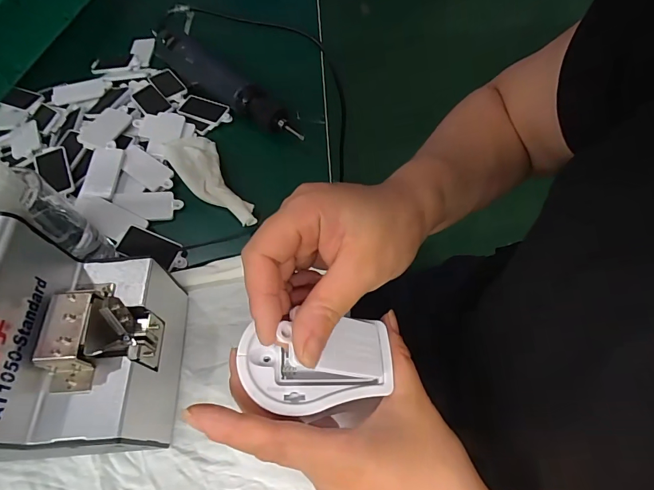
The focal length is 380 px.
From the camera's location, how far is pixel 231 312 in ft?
1.143

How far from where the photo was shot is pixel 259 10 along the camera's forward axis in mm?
639

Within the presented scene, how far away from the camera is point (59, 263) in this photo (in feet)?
0.915

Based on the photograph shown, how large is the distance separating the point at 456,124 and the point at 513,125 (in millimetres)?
45

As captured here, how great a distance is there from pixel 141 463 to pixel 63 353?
11.8cm

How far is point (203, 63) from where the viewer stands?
479 millimetres

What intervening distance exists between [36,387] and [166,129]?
30.5cm

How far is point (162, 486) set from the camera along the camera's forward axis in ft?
0.930

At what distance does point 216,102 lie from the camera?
1.555 feet

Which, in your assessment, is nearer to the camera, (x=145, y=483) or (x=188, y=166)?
(x=145, y=483)

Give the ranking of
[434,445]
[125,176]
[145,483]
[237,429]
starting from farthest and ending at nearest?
[125,176] > [145,483] > [434,445] > [237,429]

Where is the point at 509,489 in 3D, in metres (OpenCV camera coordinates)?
(0.116, 0.155, 0.244)

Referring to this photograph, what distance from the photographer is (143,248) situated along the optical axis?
377 mm

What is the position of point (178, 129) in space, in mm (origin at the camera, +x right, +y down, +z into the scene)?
(-175, -136, 452)

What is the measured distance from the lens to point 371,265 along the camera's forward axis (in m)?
0.202

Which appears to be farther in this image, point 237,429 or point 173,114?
point 173,114

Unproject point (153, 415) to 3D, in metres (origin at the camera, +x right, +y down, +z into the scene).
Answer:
(-0.134, 0.132, 0.297)

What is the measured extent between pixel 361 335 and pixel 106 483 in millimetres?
230

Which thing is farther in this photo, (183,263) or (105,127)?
(105,127)

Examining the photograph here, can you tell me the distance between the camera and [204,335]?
1.111ft

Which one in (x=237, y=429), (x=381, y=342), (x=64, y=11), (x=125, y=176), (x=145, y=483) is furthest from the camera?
(x=64, y=11)

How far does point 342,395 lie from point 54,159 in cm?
39.5

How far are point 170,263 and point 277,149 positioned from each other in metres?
0.174
